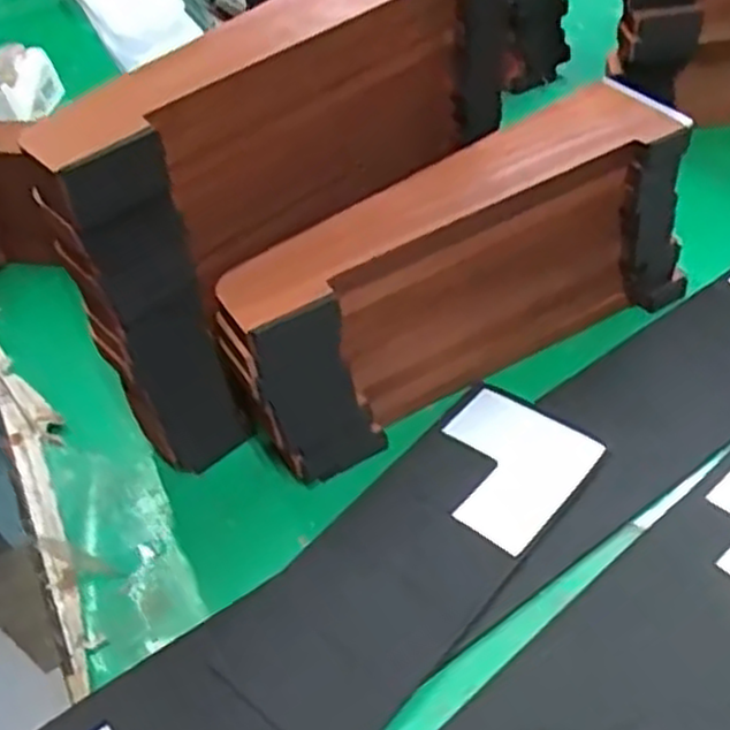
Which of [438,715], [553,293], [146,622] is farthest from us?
[553,293]

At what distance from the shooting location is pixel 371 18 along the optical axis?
455mm

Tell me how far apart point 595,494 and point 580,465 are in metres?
0.021

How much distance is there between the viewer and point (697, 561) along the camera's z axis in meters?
0.448

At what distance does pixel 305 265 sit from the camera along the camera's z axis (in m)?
0.446

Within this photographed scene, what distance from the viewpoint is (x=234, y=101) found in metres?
0.429

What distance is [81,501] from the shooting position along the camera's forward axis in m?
0.518

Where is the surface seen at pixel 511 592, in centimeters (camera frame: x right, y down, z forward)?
(7.6, 11.8, 44.3)

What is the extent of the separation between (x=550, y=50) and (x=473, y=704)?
621 millimetres

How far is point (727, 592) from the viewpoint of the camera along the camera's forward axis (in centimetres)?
43.4

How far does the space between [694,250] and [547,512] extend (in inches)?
9.87

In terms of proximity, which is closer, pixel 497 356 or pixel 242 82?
pixel 242 82

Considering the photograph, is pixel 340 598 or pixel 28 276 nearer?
pixel 340 598

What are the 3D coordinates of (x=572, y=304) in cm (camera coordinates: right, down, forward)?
(13.7, -4.0, 56.5)

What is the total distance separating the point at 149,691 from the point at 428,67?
373 mm

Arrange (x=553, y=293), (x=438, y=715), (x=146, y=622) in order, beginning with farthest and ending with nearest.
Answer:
(x=553, y=293)
(x=146, y=622)
(x=438, y=715)

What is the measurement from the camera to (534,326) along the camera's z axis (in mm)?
558

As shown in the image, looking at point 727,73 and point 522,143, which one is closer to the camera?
point 522,143

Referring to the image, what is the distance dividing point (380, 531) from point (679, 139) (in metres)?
0.288

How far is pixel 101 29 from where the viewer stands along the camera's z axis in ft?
3.439

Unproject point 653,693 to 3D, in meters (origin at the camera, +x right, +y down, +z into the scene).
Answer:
(0.136, 0.155, 0.401)

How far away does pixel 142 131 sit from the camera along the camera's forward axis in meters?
0.393

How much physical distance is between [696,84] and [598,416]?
1.160ft
